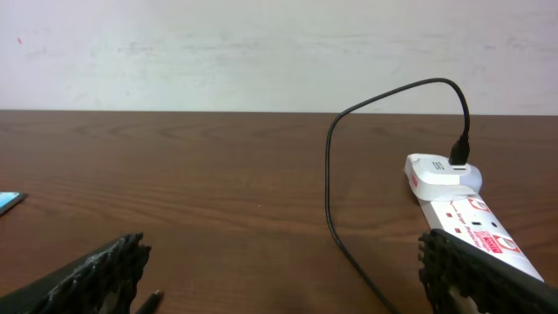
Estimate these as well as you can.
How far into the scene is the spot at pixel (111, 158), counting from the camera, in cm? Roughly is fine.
50 centimeters.

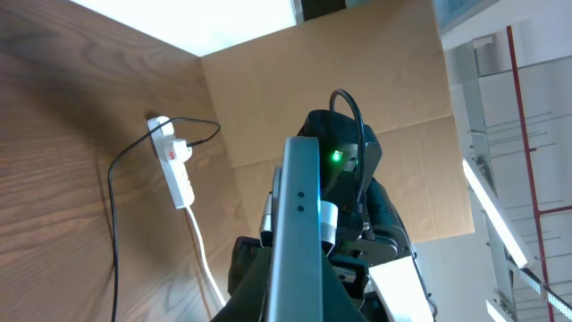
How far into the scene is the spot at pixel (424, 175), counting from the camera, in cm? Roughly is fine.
99 centimeters.

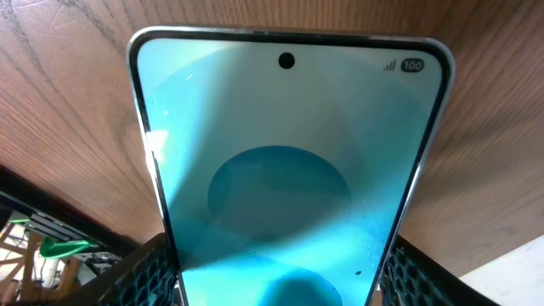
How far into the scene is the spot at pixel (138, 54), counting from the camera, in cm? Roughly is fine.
6 centimeters.

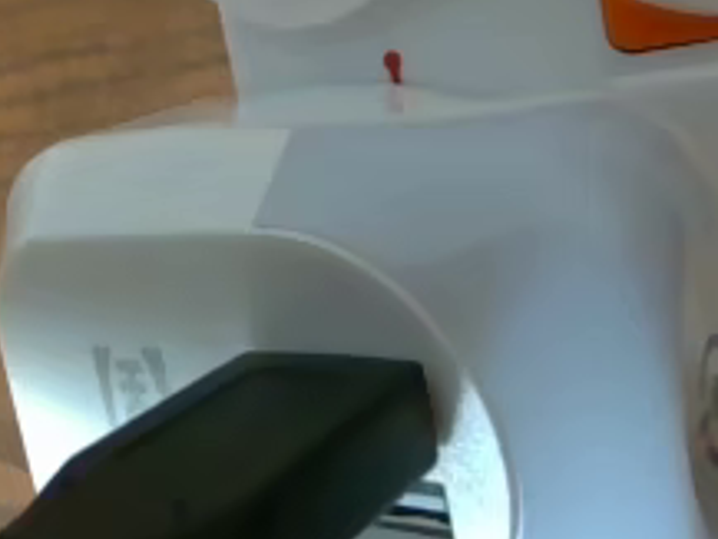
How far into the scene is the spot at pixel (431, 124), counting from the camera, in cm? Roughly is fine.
8 centimeters.

